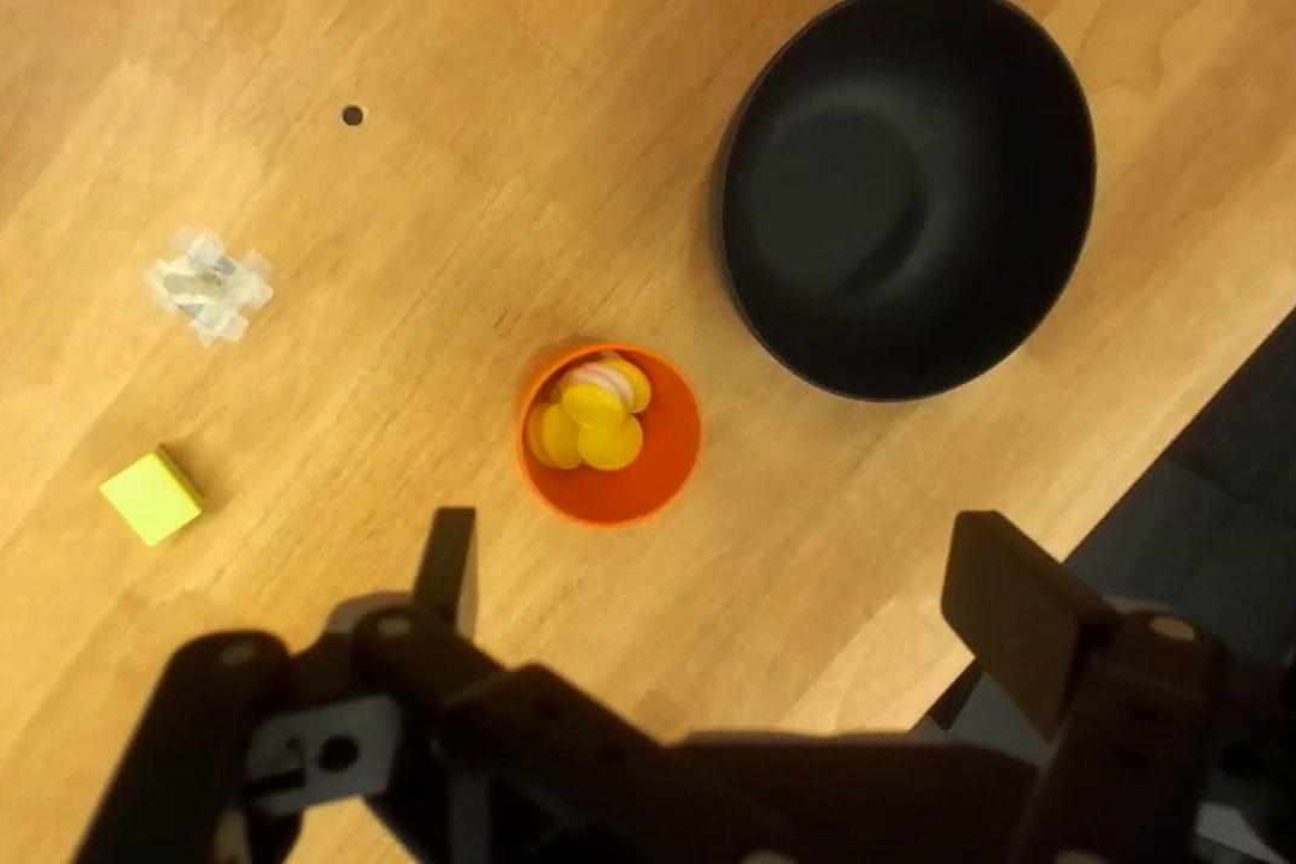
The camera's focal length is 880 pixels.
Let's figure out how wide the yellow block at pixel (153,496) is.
~3.2 cm.

